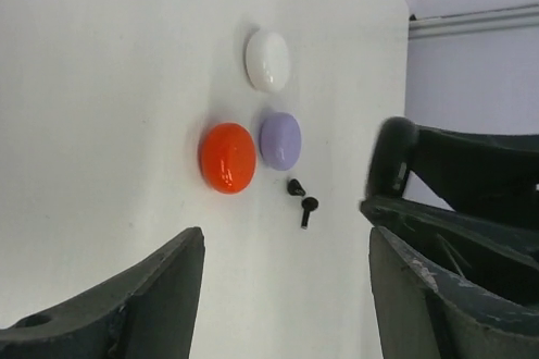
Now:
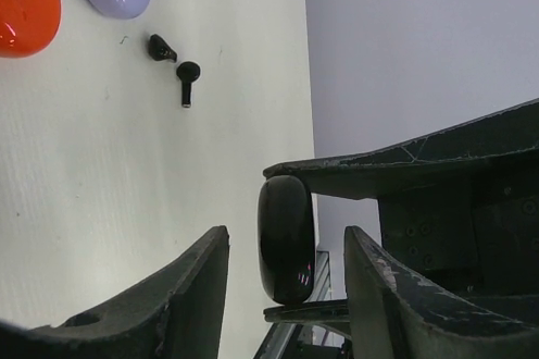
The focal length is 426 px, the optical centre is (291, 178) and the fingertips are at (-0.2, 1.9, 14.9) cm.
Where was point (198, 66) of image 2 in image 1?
[317, 201]
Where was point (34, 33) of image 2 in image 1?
[240, 182]
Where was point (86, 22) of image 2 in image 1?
[260, 172]
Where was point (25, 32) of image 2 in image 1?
[237, 181]
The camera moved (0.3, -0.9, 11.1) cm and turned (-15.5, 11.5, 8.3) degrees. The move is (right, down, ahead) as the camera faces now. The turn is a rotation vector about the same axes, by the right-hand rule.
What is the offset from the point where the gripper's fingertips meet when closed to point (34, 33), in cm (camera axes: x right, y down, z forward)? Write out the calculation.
Same point in image 1: (240, 182)
Lens distortion: small
Corrected for the turn = (240, 182) rotated by (15.5, -11.5, -8.3) degrees = (139, 76)
Shift in x = 139 - 34 = 105 px
Pixels from centre = 139 - 291 = -152 px
Depth = (focal length * move right - pixels from centre * move ahead) / shift = (426 * 0.3 - (-152) * 11.1) / 105 = (127.8 - (-1687.2)) / 105 = 1815 / 105 = 17.3 cm
Right of the camera: about -10.6 cm
Down from the camera: about -6.0 cm
From the fingertips = (right, down, depth) - fingertips = (-10.6, -6.0, 17.3) - (-0.2, 1.9, 14.9) = (-10.4, -7.9, 2.4) cm
Would closing now pinch that exact spot? no
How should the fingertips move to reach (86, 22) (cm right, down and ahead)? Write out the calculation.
Same point in image 1: (260, 172)
Lens distortion: small
Corrected for the turn = (260, 172) rotated by (15.5, -11.5, -8.3) degrees = (159, 63)
Shift in x = 159 - 86 = 73 px
Pixels from centre = 159 - 291 = -132 px
Depth = (focal length * move right - pixels from centre * move ahead) / shift = (426 * 0.3 - (-132) * 11.1) / 73 = (127.8 - (-1465.2)) / 73 = 1593 / 73 = 21.8 cm
Right of the camera: about -10.7 cm
Down from the camera: about -8.1 cm
From the fingertips = (right, down, depth) - fingertips = (-10.7, -8.1, 21.8) - (-0.2, 1.9, 14.9) = (-10.5, -10.0, 6.9) cm
Would closing now pinch that exact spot? no
